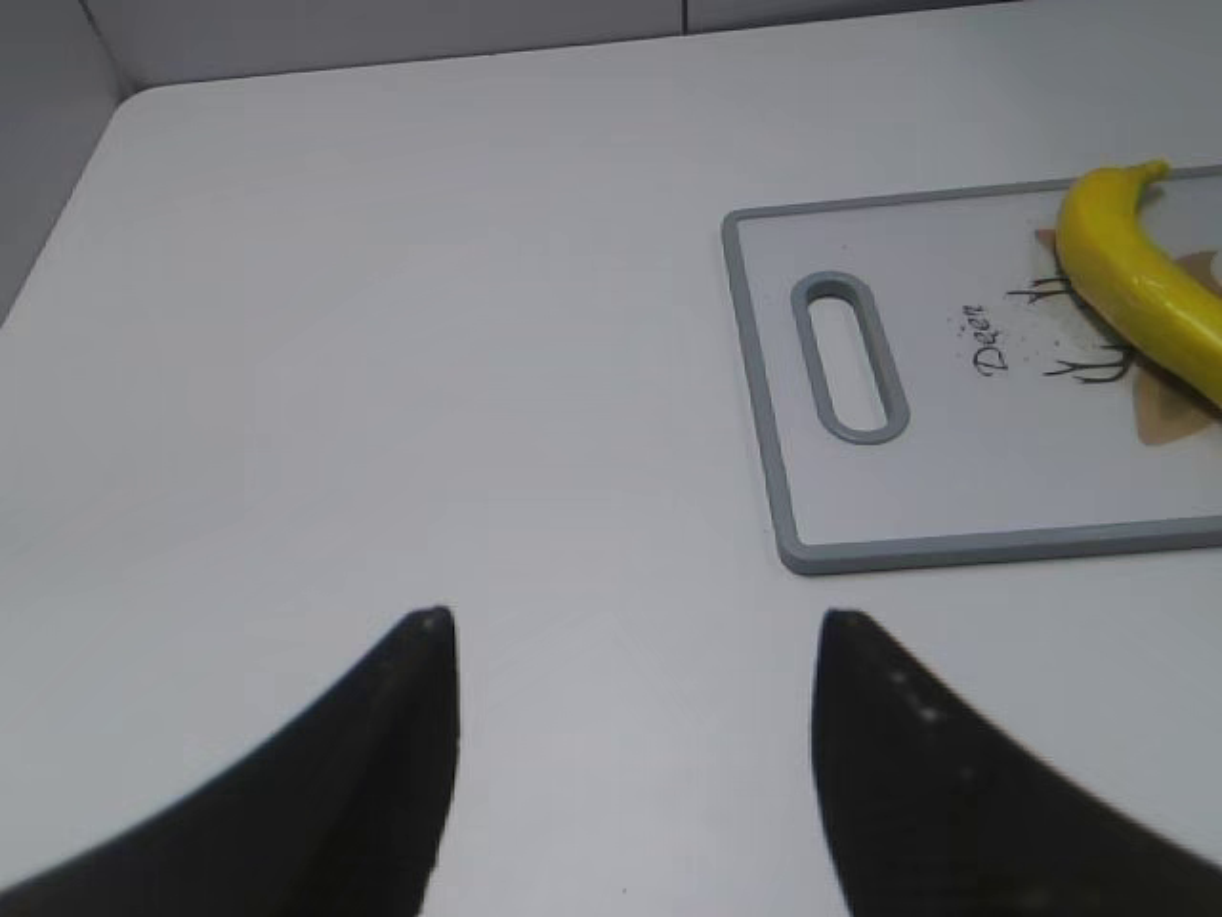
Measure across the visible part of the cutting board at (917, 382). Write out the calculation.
Real span ≈ 17.6 cm
Edge pixels: (751, 398), (1144, 362)
Span in the image = √((1144 − 751)² + (398 − 362)²) = 395 px
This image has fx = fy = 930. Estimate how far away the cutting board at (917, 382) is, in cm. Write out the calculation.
Distance = focal length × real span / span in the image = 930 × 17.6 / 395 = 41.4 cm
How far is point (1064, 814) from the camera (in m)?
0.074
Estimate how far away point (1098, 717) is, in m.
0.333
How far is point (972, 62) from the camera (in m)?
0.599
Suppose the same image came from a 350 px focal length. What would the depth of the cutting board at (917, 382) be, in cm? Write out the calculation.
Distance = focal length × real span / span in the image = 350 × 17.6 / 395 = 15.6 cm
